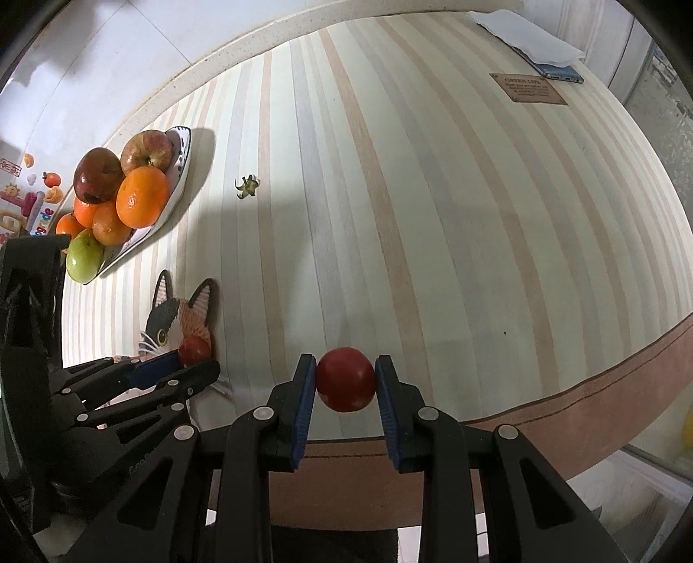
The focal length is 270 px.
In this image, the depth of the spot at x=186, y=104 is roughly 0.286 m.
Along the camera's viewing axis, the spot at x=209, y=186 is 0.223 m out.
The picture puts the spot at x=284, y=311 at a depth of 0.181 m.
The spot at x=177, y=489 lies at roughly 0.040 m from the camera.
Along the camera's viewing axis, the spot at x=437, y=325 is 0.154 m out.
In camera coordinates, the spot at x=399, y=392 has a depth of 0.086 m.
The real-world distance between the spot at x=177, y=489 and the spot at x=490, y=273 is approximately 0.180 m.
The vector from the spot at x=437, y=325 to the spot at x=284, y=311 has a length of 0.101 m.
